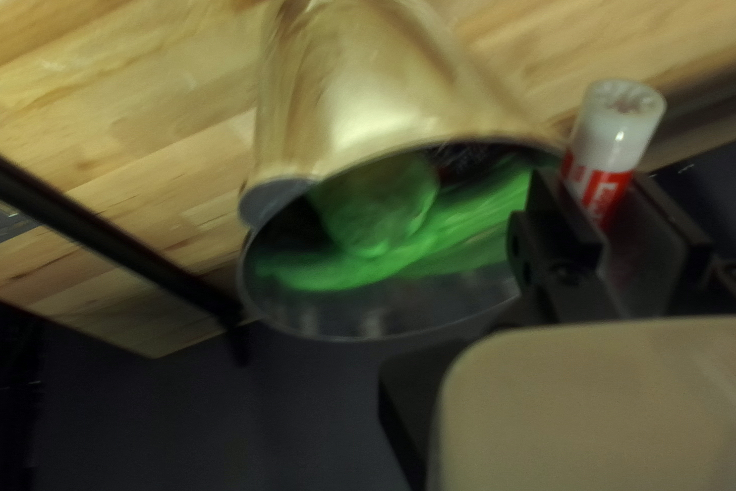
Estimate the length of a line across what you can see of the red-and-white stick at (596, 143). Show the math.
True size ≈ 1.7 cm
Endpoints: (572, 131), (637, 164)
Size in the image = √((637 - 572)² + (164 - 131)²) = 73 px
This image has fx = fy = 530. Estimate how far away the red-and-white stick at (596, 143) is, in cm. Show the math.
Depth = focal length · true size / size in the image = 530 · 1.7 / 73 = 12.3 cm
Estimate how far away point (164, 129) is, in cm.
38.1
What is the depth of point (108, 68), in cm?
33.1
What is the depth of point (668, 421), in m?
0.06
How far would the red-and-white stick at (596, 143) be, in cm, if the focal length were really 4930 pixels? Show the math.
Depth = focal length · true size / size in the image = 4930 · 1.7 / 73 = 114.8 cm
